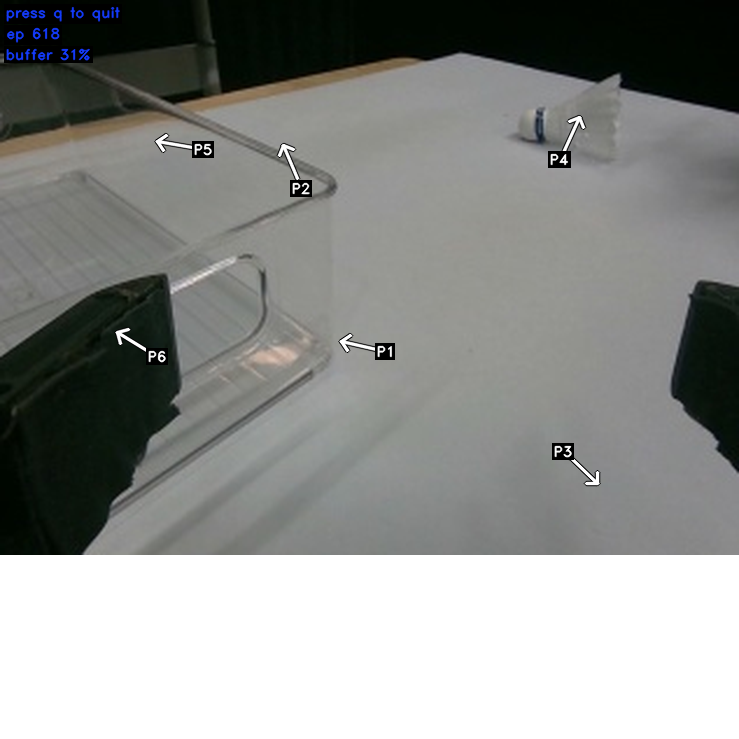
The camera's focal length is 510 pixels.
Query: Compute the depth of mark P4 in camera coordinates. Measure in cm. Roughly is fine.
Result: about 41 centimeters
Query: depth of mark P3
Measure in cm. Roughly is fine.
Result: about 17 centimeters
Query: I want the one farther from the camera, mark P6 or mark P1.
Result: mark P1
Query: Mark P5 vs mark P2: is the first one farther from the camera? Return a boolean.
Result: false
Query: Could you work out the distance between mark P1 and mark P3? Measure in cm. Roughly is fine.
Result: about 11 centimeters
